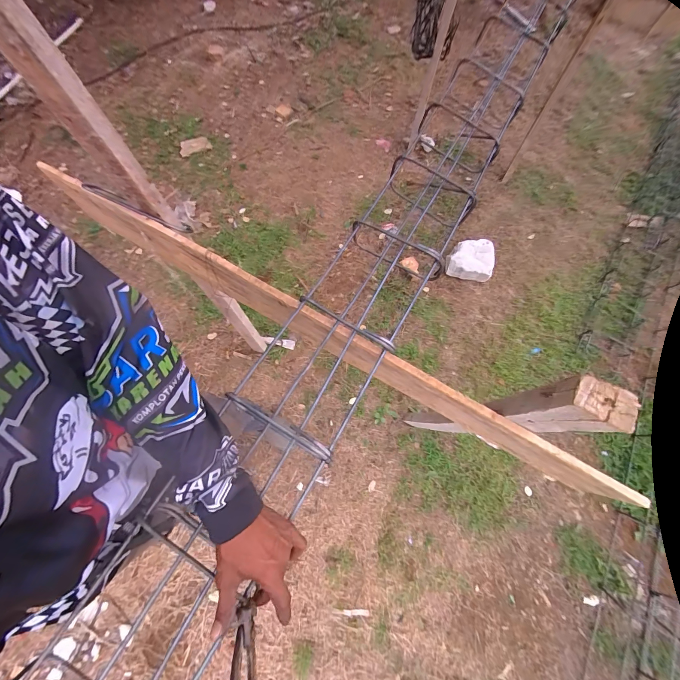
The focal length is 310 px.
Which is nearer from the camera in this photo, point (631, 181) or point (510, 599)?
point (510, 599)

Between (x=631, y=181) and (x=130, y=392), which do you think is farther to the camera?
(x=631, y=181)

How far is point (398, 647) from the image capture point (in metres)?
0.986

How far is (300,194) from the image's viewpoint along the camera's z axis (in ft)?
5.379

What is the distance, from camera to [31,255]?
235mm

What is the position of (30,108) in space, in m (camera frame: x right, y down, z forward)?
(-1.693, -1.268, 1.706)

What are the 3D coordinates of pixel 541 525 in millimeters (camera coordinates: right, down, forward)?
(728, 669, 1126)

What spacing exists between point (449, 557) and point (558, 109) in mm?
2402

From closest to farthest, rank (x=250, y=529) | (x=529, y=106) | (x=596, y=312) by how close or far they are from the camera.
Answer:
(x=250, y=529) → (x=596, y=312) → (x=529, y=106)

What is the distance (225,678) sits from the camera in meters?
0.945

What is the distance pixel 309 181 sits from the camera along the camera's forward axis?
1677mm

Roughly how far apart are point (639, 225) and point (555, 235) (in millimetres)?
423

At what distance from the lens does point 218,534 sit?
0.359 metres

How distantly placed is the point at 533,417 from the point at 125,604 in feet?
4.532

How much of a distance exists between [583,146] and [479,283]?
123.7cm

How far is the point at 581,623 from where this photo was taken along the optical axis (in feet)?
3.320

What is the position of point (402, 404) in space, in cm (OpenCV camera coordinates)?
(26.1, 26.6, 129.3)

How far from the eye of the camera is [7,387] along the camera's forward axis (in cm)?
21.0

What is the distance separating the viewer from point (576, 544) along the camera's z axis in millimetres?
1091

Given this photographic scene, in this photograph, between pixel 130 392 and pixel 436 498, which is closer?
pixel 130 392

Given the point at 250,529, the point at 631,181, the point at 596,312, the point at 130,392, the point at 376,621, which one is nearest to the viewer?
the point at 130,392

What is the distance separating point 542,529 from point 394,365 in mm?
1081

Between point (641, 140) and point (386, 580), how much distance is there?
2.632 m
